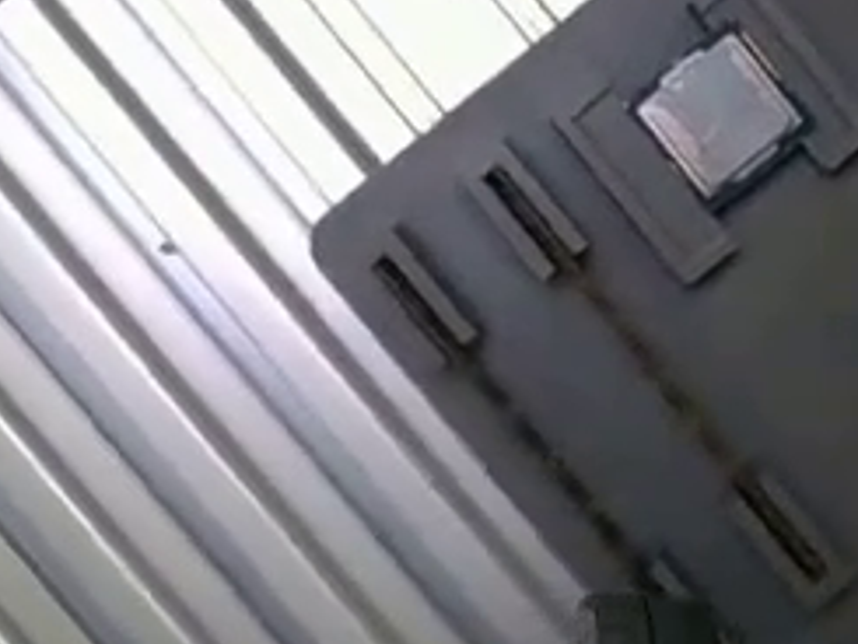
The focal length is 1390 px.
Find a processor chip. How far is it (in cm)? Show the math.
Location: (719, 113)
Opposite edges: (680, 63), (763, 167)
Size in pixels = √((763 - 680)² + (167 - 63)²) = 133 px
Physical size ≈ 3.4 cm
Distance = focal length × physical size / size in pixels = 1390 × 3.4 / 133 = 35.5 cm
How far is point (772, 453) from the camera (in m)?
0.37
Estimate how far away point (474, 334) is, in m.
0.36
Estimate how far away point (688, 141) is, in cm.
35.7
